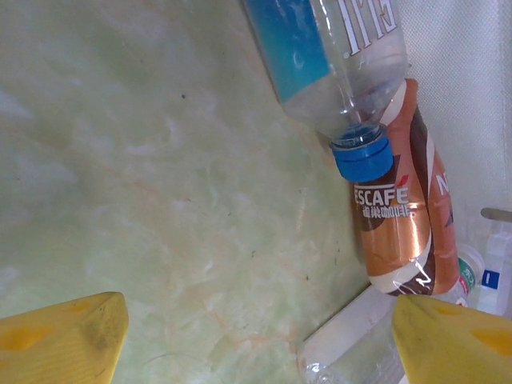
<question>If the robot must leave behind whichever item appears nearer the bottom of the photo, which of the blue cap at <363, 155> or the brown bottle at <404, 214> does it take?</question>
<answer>the blue cap</answer>
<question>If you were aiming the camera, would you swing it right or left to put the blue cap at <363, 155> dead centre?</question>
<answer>right</answer>
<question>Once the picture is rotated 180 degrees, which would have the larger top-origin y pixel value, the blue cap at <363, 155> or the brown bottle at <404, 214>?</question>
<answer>the blue cap</answer>
